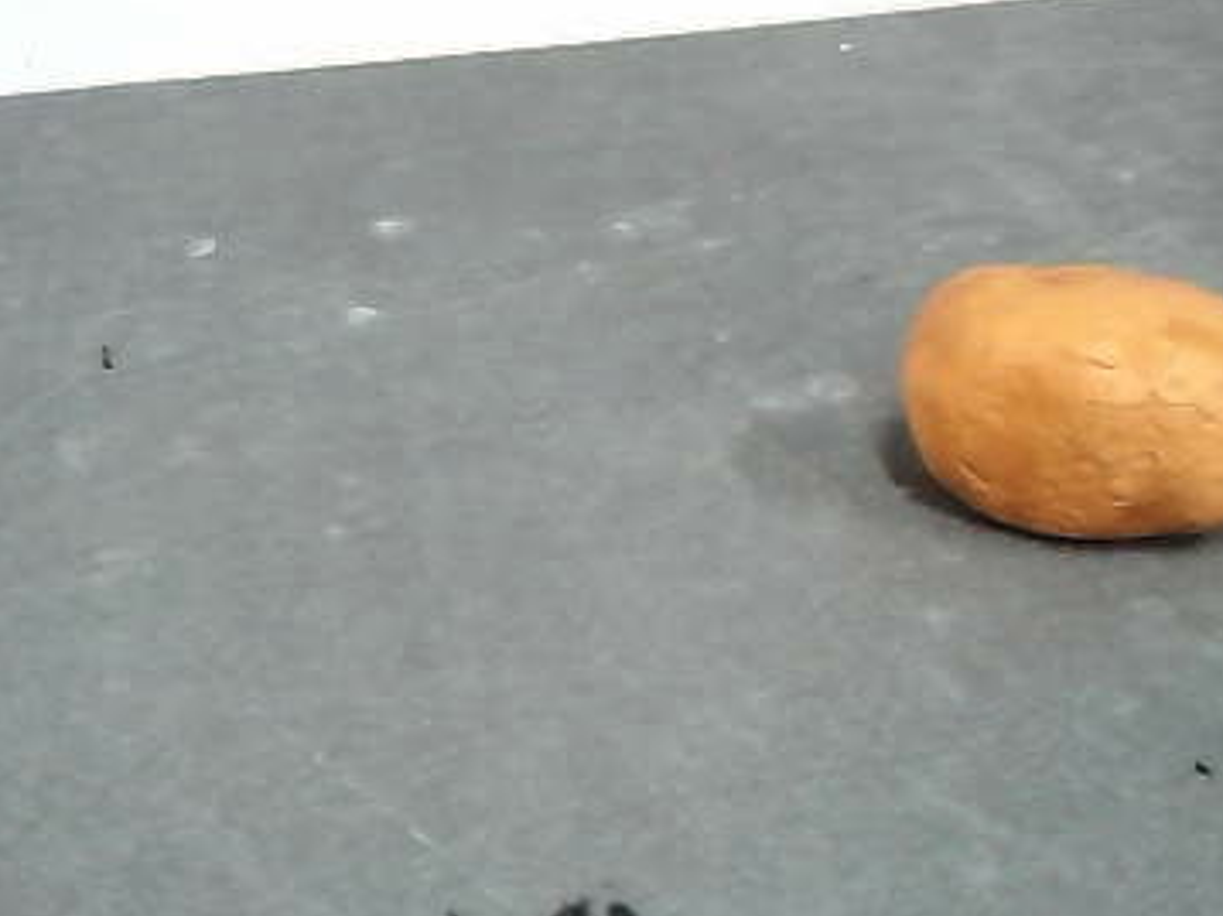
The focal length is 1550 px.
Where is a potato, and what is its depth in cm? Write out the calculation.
Pixel: (1108, 401)
Opposite edges: (1110, 268), (1110, 541)
Span in pixels = 541 − 268 = 273 px
True span ≈ 6.3 cm
Depth = focal length × true span ÷ span in pixels = 1550 × 6.3 ÷ 273 = 35.8 cm
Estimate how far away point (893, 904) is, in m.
0.273
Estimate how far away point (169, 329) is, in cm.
48.0
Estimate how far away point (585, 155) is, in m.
0.590
